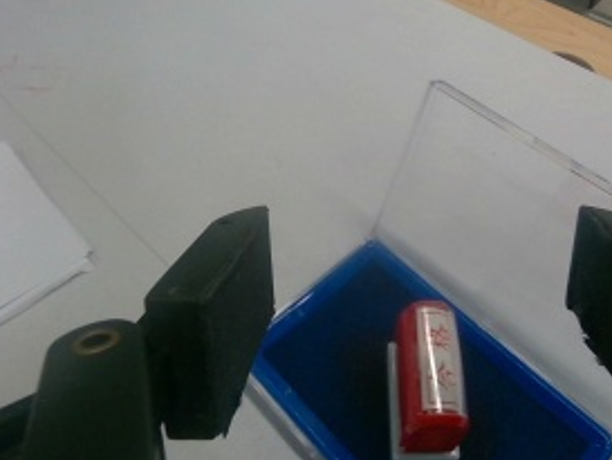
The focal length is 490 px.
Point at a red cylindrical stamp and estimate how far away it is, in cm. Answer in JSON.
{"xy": [433, 416], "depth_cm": 14.3}
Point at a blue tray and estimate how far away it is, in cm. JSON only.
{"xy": [534, 440], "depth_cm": 18.5}
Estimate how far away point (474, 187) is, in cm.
27.7
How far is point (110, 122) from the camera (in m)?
0.302
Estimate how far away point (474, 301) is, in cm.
23.6
